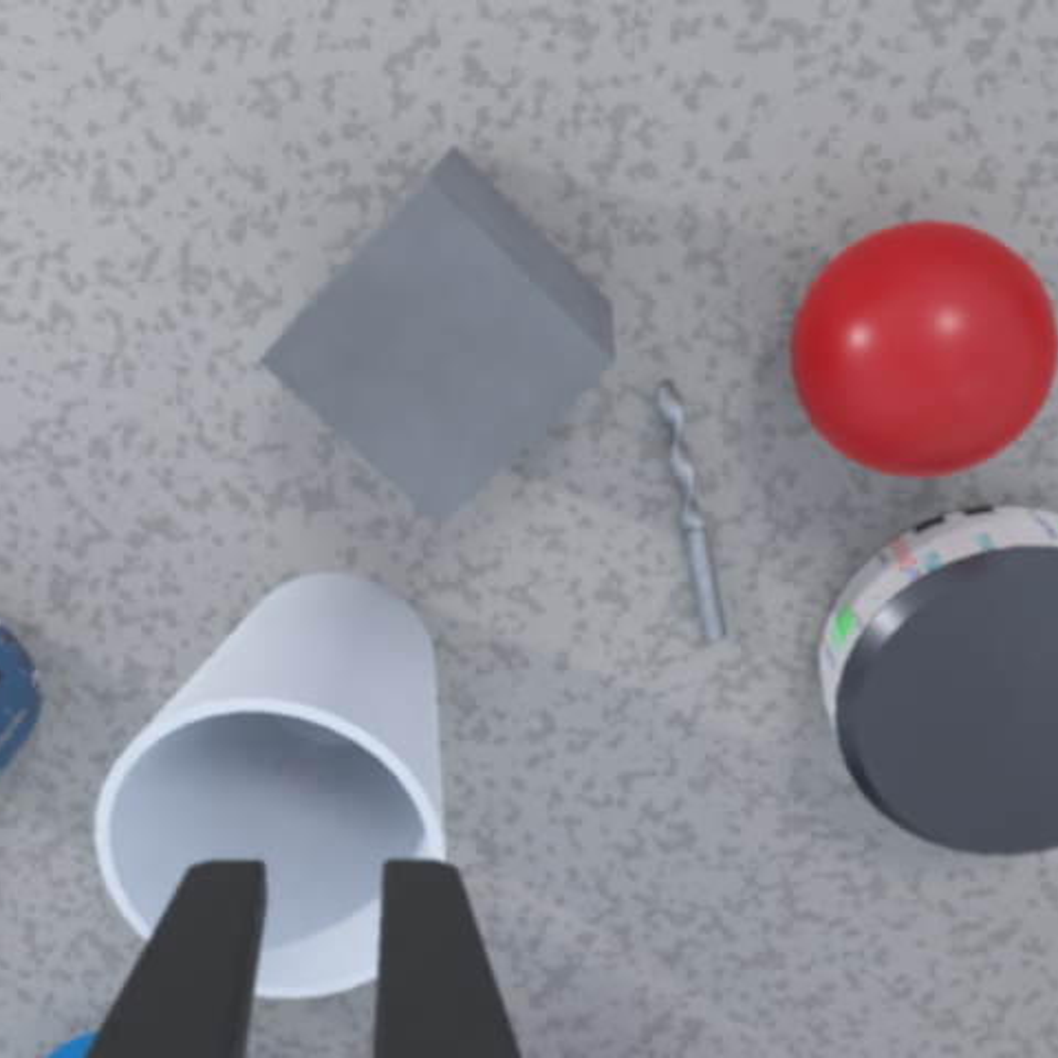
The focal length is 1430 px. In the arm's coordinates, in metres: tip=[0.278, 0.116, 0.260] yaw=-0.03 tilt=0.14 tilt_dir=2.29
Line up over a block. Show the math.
Block: at (446, 340)
Where the gripper would land: (482, 331)
Offset right in the image ≈ -0.008 m
Offset up in the image ≈ -0.002 m
Image right, in the arm's axes = (cos(yaw), sin(yaw)) = (cos(-0.03), sin(-0.03)) = (1.000, -0.030)
Image up, in the arm's axes = (-sin(yaw), cos(yaw)) = (0.030, 1.000)
Move = offset right × image right + offset up × image up = -0.008 × (1.000, -0.030) + (-0.002) × (0.030, 1.000) = (-0.008, -0.002) m
New position = tip + move = (0.278, 0.116) + (-0.008, -0.002) = (0.270, 0.114) m
Distance to move = √((-0.008)² + (-0.002)²) = 0.008 m
Lined up before moving (within 0.02 m)? 0.008 < 0.02, so yes
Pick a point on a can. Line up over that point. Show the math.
Can: at (1006, 682)
Where the gripper would land: (482, 331)
Offset right in the image ≈ 0.124 m
Offset up in the image ≈ -0.087 m
Image right, in the arm's axes = (cos(yaw), sin(yaw)) = (cos(-0.03), sin(-0.03)) = (1.000, -0.030)
Image up, in the arm's axes = (-sin(yaw), cos(yaw)) = (0.030, 1.000)
Move = offset right × image right + offset up × image up = 0.124 × (1.000, -0.030) + (-0.087) × (0.030, 1.000) = (0.121, -0.091) m
New position = tip + move = (0.278, 0.116) + (0.121, -0.091) = (0.399, 0.025) m
Distance to move = √(0.121² + (-0.091)²) = 0.151 m
Lined up before moving (within 0.02 m)? 0.151 ≥ 0.02, so no
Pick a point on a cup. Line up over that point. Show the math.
Cup: at (289, 776)
Where the gripper would land: (482, 331)
Offset right in the image ≈ -0.053 m
Offset up in the image ≈ -0.133 m
Image right, in the arm's axes = (cos(yaw), sin(yaw)) = (cos(-0.03), sin(-0.03)) = (1.000, -0.030)
Image up, in the arm's axes = (-sin(yaw), cos(yaw)) = (0.030, 1.000)
Move = offset right × image right + offset up × image up = -0.053 × (1.000, -0.030) + (-0.133) × (0.030, 1.000) = (-0.057, -0.131) m
New position = tip + move = (0.278, 0.116) + (-0.057, -0.131) = (0.221, -0.015) m
Distance to move = √((-0.057)² + (-0.131)²) = 0.143 m
Lined up before moving (within 0.02 m)? 0.143 ≥ 0.02, so no
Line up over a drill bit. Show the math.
Drill bit: at (691, 516)
Where the gripper would land: (482, 331)
Offset right in the image ≈ 0.050 m
Offset up in the image ≈ -0.060 m
Image right, in the arm's axes = (cos(yaw), sin(yaw)) = (cos(-0.03), sin(-0.03)) = (1.000, -0.030)
Image up, in the arm's axes = (-sin(yaw), cos(yaw)) = (0.030, 1.000)
Move = offset right × image right + offset up × image up = 0.050 × (1.000, -0.030) + (-0.060) × (0.030, 1.000) = (0.048, -0.061) m
New position = tip + move = (0.278, 0.116) + (0.048, -0.061) = (0.326, 0.055) m
Distance to move = √(0.048² + (-0.061)²) = 0.078 m
Lined up before moving (within 0.02 m)? 0.078 ≥ 0.02, so no
